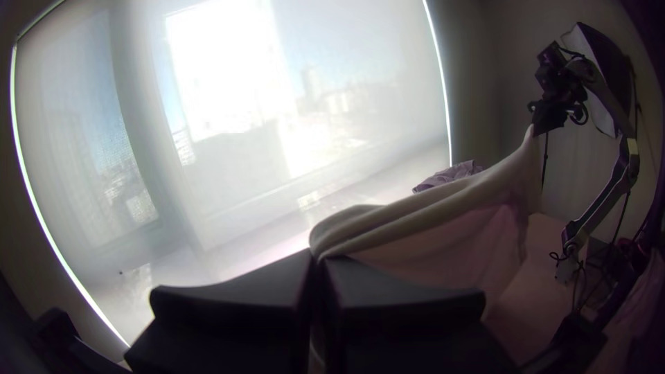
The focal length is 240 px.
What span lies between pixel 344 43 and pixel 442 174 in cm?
60.6

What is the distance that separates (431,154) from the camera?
1.128 metres

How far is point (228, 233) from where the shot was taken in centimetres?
75.0

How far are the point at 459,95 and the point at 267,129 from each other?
3.487 feet

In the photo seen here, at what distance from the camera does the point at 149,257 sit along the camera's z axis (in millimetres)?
630

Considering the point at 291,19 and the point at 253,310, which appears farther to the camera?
the point at 291,19

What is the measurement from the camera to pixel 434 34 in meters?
0.951

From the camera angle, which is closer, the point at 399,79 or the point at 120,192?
the point at 120,192

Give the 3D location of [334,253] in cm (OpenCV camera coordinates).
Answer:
(0.8, 2.5, 9.3)

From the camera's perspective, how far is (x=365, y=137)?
907 millimetres

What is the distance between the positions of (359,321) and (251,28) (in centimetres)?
80.2

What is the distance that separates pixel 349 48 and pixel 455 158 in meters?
0.913

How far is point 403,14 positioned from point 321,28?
480 millimetres

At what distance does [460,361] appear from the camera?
2.9 cm

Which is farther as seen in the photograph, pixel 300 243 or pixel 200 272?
pixel 300 243

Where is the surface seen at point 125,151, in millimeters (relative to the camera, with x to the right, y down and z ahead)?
(-557, -119, 531)

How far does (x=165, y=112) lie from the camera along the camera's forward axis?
1.851 feet

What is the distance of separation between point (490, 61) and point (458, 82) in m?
0.245

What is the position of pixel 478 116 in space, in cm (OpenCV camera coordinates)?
(92.2, -42.6, 108.0)

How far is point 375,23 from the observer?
2.569ft

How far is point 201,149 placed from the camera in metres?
0.648

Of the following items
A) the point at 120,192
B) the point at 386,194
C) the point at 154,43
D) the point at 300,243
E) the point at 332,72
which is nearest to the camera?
the point at 154,43

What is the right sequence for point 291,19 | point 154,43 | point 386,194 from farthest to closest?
point 386,194 → point 291,19 → point 154,43
